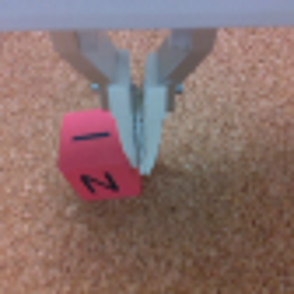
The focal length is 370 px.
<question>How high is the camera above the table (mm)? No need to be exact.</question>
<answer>roughly 180 mm</answer>
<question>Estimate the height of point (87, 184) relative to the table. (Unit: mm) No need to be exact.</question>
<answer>roughly 24 mm</answer>
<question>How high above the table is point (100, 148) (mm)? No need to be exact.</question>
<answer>roughly 42 mm</answer>
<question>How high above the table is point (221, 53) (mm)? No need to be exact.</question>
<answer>roughly 0 mm</answer>
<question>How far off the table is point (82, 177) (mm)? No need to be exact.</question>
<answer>roughly 32 mm</answer>
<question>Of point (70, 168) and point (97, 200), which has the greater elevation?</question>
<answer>point (70, 168)</answer>
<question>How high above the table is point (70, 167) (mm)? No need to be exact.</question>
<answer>roughly 40 mm</answer>
